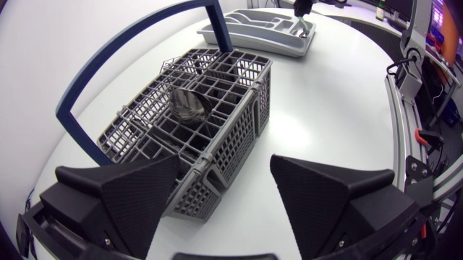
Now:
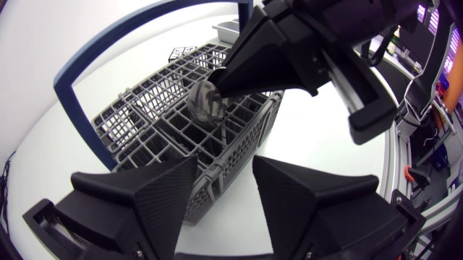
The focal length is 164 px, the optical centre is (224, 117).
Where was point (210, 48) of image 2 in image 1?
[193, 53]
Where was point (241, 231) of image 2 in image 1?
[256, 224]
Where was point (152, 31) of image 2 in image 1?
[141, 49]
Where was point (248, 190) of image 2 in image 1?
[256, 183]
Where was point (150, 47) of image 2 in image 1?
[143, 64]
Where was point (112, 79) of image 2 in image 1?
[113, 103]
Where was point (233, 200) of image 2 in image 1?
[243, 195]
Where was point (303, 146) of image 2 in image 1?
[305, 130]
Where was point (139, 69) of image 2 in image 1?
[136, 88]
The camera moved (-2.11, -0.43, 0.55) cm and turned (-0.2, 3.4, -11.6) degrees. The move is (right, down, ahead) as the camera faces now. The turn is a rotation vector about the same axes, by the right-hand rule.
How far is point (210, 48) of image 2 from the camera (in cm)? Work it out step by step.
Match in image 1: (193, 53)
Lens distortion: too large to triangulate
Estimated depth ≈ 24.0 cm
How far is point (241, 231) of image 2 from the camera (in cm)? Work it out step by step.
Match in image 1: (256, 224)
Lens distortion: too large to triangulate
Estimated depth ≈ 17.8 cm
